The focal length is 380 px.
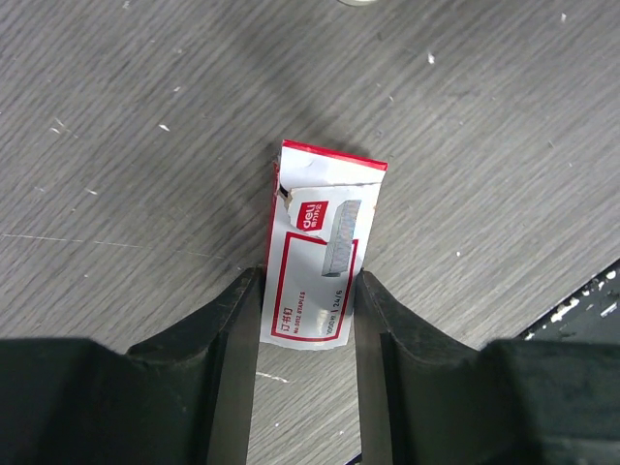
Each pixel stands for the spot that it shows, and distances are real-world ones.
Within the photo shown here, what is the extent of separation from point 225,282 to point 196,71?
0.254 feet

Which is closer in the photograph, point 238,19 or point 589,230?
point 238,19

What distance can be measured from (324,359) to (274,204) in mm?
81

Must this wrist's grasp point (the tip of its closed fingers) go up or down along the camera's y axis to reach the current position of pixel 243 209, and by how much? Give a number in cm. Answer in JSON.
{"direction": "up", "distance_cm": 2.6}

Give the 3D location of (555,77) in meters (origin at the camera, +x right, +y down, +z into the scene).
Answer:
(0.091, -0.058, 0.139)

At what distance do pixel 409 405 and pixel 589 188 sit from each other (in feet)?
0.485

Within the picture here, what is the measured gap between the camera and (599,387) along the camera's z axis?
0.032 metres

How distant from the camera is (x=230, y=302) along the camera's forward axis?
105mm

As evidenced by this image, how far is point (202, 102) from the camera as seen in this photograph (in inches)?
5.00

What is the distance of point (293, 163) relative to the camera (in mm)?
121

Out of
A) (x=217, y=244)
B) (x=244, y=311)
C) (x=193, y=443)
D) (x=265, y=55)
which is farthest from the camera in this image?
(x=217, y=244)

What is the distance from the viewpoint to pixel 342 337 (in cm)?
14.6

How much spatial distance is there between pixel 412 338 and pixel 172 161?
0.324ft

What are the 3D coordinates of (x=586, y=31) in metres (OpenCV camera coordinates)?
(0.099, -0.073, 0.135)

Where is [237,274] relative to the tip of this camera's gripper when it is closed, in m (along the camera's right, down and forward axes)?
(-0.026, -0.001, 0.001)

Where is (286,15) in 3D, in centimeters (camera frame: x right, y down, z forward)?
(-0.8, -7.0, 12.1)

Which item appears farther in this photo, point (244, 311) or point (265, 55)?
point (265, 55)

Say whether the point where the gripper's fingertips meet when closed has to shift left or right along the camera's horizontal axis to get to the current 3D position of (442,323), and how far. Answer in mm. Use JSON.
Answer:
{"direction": "right", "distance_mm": 62}

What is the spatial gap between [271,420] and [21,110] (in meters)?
0.159

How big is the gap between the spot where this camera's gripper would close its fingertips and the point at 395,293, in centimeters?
4.2

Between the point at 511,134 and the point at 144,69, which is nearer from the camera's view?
the point at 144,69

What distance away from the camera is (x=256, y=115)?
0.131 metres

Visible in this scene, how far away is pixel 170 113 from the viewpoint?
127mm

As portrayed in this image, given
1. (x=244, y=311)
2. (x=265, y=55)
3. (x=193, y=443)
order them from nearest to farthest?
(x=193, y=443) → (x=244, y=311) → (x=265, y=55)

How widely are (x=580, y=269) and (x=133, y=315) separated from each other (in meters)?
0.196

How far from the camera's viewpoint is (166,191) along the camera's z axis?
13.5 centimetres

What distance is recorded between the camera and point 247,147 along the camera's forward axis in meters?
0.134
